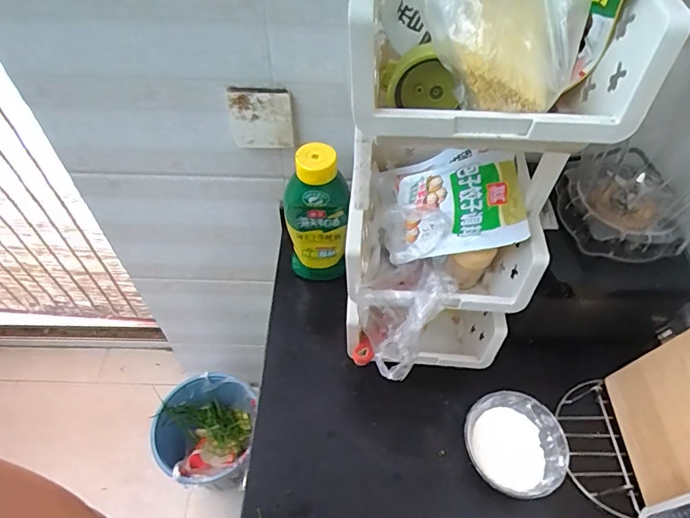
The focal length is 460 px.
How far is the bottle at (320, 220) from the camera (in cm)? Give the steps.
Opposite edges: (316, 141), (316, 280)
Real size: about 20.3 cm
Size in pixels = 280 - 141 = 139 px
Depth = focal length * real size / size in pixels = 460 * 20.3 / 139 = 67.2 cm
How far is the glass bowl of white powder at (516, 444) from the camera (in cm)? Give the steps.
Opposite edges: (516, 391), (516, 498)
Real size: about 13.7 cm
Size in pixels = 498 - 391 = 107 px
Depth = focal length * real size / size in pixels = 460 * 13.7 / 107 = 58.9 cm
